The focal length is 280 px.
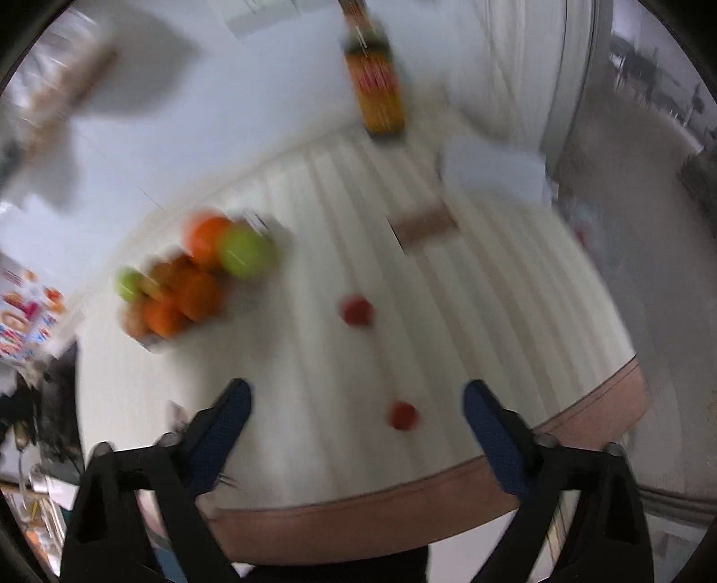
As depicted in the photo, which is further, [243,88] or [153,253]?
[153,253]

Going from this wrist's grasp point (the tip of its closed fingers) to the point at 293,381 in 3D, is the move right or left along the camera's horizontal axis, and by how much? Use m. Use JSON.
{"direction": "left", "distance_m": 0.069}

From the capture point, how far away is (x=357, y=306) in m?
0.276

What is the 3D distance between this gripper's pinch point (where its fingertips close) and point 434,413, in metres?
0.146

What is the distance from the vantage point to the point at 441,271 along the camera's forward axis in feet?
0.948

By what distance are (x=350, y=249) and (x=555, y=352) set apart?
25.9 cm

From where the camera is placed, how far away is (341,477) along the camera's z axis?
0.235 metres

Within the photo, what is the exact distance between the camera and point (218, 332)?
32.9 cm

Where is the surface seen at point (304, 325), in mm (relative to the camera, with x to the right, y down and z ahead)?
(-59, 22, 303)

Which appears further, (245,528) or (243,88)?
(243,88)

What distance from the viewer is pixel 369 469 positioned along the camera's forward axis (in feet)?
0.764

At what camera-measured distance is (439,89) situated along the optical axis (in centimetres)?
35.9

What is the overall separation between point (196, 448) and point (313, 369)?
0.723 feet

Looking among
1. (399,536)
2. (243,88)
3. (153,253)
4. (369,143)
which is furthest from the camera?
(153,253)

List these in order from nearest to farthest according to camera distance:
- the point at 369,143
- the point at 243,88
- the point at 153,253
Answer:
the point at 243,88, the point at 369,143, the point at 153,253

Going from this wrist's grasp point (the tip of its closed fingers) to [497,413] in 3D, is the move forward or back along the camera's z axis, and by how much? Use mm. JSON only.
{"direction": "back", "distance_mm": 49}

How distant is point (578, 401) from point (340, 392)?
0.824ft

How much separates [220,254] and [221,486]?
11.03 inches

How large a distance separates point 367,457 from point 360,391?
0.066 meters

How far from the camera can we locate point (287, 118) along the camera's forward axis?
0.348m

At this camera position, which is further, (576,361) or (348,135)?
(348,135)

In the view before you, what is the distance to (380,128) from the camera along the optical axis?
35.7 centimetres

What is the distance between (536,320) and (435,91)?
40.5 centimetres

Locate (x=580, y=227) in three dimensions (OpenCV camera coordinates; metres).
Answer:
(0.412, -0.143, 0.377)

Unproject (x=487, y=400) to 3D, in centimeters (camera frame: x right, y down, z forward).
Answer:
(4.7, 3.5, 8.9)

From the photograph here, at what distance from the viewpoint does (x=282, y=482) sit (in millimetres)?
244

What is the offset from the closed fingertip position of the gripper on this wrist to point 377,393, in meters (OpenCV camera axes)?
(0.017, 0.049, 0.130)
